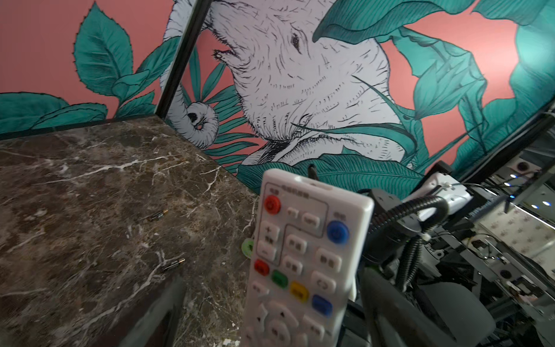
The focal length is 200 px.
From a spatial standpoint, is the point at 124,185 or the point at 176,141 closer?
the point at 124,185

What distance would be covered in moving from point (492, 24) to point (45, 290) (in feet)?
3.453

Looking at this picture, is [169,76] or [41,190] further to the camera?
[169,76]

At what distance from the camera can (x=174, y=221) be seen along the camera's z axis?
0.461 metres

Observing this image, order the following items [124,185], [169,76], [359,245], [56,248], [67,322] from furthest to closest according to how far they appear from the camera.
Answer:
1. [169,76]
2. [124,185]
3. [56,248]
4. [67,322]
5. [359,245]

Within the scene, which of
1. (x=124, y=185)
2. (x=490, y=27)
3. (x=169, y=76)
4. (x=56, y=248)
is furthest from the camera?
(x=169, y=76)

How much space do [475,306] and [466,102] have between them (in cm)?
99.6

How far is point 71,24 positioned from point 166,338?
23.53 inches

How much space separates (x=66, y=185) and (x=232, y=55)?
0.566 m

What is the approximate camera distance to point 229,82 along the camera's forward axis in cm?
70.8

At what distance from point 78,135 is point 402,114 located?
2.958ft

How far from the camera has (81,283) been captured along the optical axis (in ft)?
0.963

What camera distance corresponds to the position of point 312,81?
65.7cm

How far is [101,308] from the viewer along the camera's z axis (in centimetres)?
28.8

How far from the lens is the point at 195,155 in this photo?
69.4 cm

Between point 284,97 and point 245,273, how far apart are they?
52.6 cm

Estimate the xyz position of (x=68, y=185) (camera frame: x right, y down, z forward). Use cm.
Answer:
(-40.7, 2.1, 37.4)

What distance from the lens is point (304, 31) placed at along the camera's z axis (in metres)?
0.614

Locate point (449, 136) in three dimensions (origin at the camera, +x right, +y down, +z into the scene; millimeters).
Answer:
(542, -110, 644)

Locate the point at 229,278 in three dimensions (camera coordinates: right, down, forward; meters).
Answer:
(-0.109, 0.217, 0.446)

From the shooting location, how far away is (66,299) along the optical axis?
0.273m

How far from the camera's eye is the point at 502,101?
1.928 feet

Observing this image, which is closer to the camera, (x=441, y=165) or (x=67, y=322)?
(x=67, y=322)
